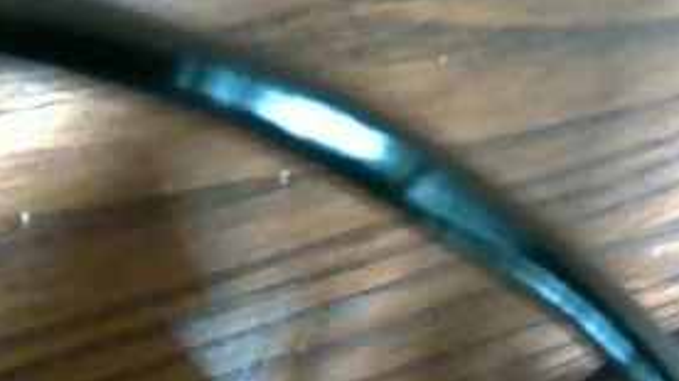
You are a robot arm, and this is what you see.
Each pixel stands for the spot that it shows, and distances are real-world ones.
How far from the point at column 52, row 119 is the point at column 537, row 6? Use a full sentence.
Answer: A straight line from the point at column 537, row 6 to the point at column 52, row 119 would be 49 mm long.
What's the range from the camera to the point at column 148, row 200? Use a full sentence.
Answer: Relative to the camera, the point at column 148, row 200 sits at a depth of 68 mm.
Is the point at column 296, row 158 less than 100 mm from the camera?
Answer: Yes
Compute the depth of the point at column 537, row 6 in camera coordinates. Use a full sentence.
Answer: The distance between the lens and the point at column 537, row 6 is 83 mm.
